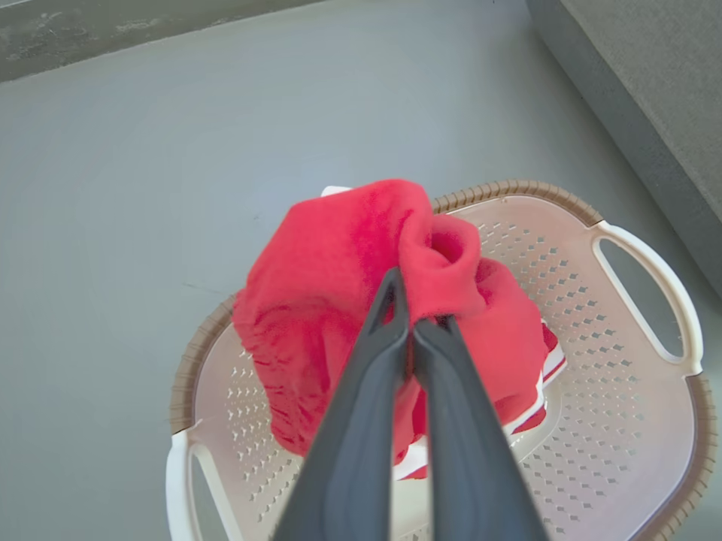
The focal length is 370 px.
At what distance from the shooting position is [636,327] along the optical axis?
0.222 meters

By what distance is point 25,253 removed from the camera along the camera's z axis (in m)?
0.344

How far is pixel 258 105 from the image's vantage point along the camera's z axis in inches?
15.89

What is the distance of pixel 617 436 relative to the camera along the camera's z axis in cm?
23.5

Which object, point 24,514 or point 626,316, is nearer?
point 626,316

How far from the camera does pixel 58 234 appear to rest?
0.351 meters

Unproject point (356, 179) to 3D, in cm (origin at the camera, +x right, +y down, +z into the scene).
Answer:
(-0.5, -9.7, 39.1)

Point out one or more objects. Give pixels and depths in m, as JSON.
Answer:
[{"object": "basket", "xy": [593, 338], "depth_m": 0.256}]

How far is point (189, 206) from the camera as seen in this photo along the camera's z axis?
36.8 cm

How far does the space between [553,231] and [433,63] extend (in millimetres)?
307

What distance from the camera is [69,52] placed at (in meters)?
0.391

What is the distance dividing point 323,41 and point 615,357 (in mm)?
449

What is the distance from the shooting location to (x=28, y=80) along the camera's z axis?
1.272ft

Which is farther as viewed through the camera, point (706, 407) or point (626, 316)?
point (626, 316)

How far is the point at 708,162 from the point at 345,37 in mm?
402

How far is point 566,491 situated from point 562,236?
0.574 feet

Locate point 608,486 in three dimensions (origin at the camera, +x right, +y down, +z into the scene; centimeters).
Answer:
(15.6, 13.7, 21.5)

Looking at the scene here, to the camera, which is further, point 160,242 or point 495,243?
point 160,242
